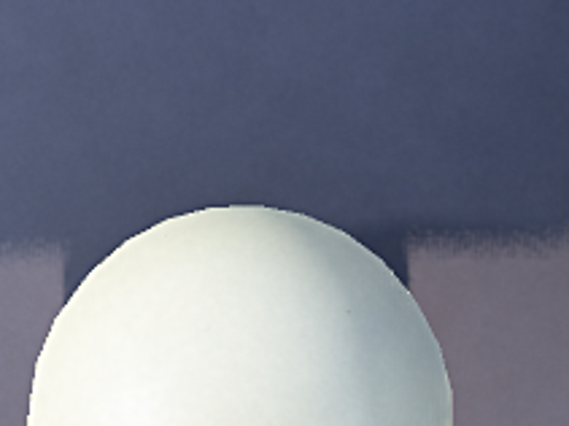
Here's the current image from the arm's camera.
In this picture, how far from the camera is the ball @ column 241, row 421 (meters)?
0.124 meters

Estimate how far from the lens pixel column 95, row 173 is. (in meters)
0.184 meters

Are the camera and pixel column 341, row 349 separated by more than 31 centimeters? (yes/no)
no

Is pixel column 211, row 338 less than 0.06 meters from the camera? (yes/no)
no

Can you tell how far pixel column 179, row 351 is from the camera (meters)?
0.128 meters

